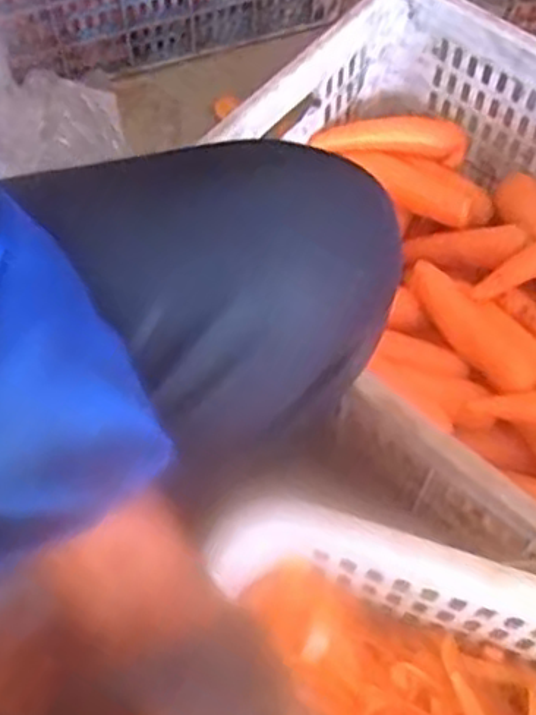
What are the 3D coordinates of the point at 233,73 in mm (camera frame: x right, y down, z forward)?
(-45, -373, 1128)

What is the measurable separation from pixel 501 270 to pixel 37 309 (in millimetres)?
524

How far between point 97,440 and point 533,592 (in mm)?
295

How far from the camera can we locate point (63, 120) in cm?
99.0

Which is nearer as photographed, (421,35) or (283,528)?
(283,528)

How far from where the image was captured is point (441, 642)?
2.129ft

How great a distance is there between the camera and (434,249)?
2.809ft

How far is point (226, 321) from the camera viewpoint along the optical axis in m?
0.43

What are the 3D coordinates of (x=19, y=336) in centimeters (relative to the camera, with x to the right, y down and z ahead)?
(-10.5, -1.0, 37.5)

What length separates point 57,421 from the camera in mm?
370

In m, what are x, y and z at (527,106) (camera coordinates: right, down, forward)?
(0.242, -0.235, 0.806)

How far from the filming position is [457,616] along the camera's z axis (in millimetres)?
603

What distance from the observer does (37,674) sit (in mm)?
806

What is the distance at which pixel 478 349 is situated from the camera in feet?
2.54

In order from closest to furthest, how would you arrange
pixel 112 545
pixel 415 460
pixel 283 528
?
pixel 112 545, pixel 283 528, pixel 415 460

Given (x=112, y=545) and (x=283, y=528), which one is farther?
(x=283, y=528)

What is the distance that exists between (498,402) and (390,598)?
7.73 inches

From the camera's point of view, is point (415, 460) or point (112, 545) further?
point (415, 460)

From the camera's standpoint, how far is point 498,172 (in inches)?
35.60

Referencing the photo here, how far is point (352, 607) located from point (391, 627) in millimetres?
31

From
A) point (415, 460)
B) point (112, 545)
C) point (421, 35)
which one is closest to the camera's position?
point (112, 545)

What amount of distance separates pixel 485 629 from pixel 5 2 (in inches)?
31.47

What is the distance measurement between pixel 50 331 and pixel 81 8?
2.407 feet
